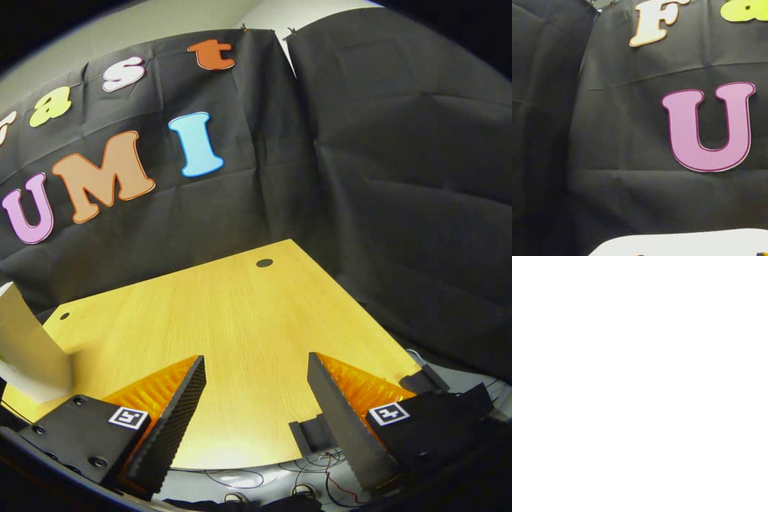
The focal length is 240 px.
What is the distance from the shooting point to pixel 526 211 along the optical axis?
609mm

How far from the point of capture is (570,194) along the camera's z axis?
89.0cm

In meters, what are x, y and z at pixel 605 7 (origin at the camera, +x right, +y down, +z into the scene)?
(-0.236, -0.753, 1.107)

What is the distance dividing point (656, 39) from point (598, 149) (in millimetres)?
520

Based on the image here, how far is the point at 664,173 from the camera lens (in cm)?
70.5

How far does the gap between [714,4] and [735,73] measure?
391 mm

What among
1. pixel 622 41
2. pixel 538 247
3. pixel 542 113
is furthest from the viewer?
pixel 622 41

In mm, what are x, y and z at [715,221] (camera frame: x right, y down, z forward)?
(216, 317, 603)

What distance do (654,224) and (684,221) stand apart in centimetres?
11.2

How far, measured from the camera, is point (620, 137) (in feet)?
2.665

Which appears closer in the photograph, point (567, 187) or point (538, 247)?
point (538, 247)

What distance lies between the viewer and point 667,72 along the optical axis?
2.488ft

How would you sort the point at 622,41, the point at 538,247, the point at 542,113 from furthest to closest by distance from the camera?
the point at 622,41 > the point at 542,113 > the point at 538,247

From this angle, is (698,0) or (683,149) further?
(698,0)

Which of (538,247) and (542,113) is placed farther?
(542,113)

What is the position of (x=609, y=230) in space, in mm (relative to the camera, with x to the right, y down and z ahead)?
(-136, 439, 798)

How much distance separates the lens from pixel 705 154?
639 mm

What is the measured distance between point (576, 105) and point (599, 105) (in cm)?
12.7

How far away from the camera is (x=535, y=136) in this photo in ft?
2.341

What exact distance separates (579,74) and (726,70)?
64.0 centimetres

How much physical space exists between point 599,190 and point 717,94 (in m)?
0.570

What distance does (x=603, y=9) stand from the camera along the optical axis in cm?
111.0

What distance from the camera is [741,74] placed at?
61.5 centimetres
